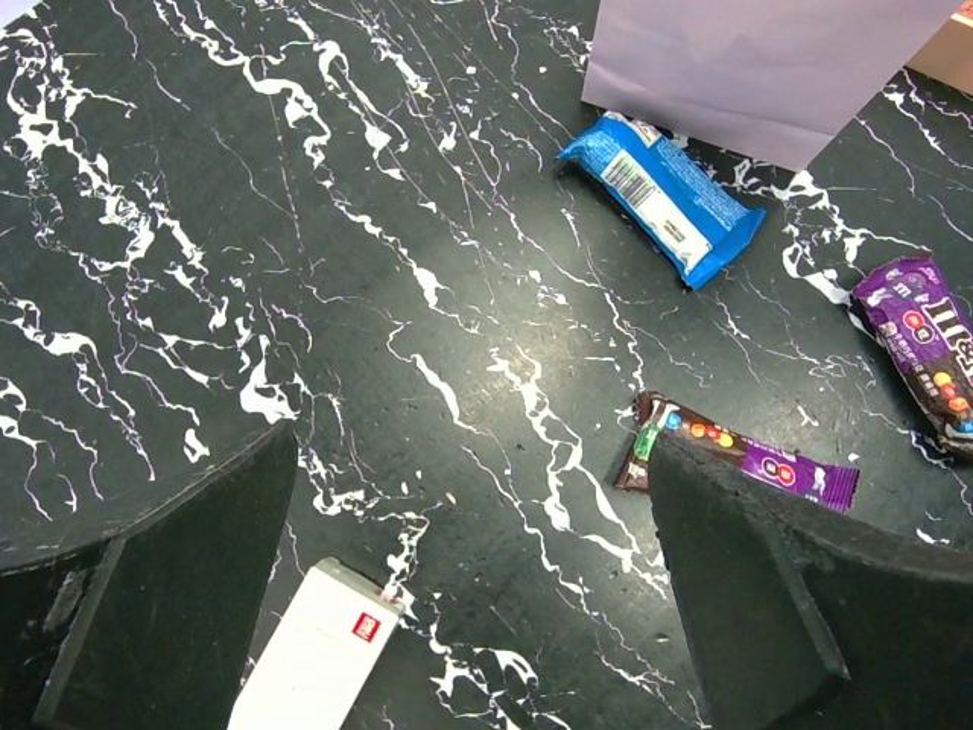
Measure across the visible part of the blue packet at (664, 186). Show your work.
True size ~ 11.5 cm
Edge pixels: (598, 122), (735, 256)
Size in the image = sqrt((735 - 598)**2 + (256 - 122)**2) = 192 px
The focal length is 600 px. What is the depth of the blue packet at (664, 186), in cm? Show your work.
Distance from the camera = focal length * true size / size in the image = 600 * 11.5 / 192 = 35.9 cm
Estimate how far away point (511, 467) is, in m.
0.358
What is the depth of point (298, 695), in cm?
30.8
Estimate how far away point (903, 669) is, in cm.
6.1
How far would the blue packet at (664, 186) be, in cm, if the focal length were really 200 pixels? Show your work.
Distance from the camera = focal length * true size / size in the image = 200 * 11.5 / 192 = 12.0 cm
